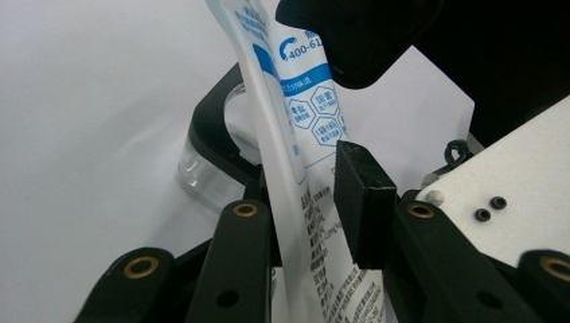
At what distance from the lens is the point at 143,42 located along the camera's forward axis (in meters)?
0.241

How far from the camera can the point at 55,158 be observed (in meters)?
0.182

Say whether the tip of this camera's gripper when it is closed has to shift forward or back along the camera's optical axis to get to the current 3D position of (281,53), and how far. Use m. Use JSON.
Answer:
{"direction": "forward", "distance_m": 0.023}

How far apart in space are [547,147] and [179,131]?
0.698 feet

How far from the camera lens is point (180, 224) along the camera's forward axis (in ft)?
0.647

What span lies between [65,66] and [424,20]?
0.773 feet

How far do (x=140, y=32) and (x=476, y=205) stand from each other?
0.873 ft

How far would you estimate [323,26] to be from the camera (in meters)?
0.168

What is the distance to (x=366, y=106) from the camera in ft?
1.075

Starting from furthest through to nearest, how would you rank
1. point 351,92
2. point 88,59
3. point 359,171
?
point 351,92 > point 88,59 > point 359,171

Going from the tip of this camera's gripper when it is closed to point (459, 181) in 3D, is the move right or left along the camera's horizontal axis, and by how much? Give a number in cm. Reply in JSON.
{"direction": "right", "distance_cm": 5.4}

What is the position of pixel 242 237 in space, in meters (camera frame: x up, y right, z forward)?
(-0.017, -0.009, 0.065)

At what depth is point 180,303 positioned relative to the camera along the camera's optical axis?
61 mm

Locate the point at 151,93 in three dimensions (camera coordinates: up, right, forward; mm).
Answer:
(53, -104, 226)

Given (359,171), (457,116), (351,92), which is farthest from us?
(457,116)

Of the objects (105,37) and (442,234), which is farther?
(105,37)

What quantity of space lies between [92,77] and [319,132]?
0.186 m

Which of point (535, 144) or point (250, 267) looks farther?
point (535, 144)

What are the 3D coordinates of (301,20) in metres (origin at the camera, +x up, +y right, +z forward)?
(0.081, 0.010, 0.167)

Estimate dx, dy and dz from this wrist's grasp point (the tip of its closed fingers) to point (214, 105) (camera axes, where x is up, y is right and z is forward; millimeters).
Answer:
(31, -46, 38)

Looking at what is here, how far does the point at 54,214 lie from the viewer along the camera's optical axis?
170mm

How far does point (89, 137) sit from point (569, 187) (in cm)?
24.8

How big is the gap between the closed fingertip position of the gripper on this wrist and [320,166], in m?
0.006

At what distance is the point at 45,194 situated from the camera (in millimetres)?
172

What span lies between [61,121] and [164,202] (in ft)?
0.281

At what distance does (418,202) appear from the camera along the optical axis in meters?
0.078

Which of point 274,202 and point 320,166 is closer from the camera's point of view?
point 274,202
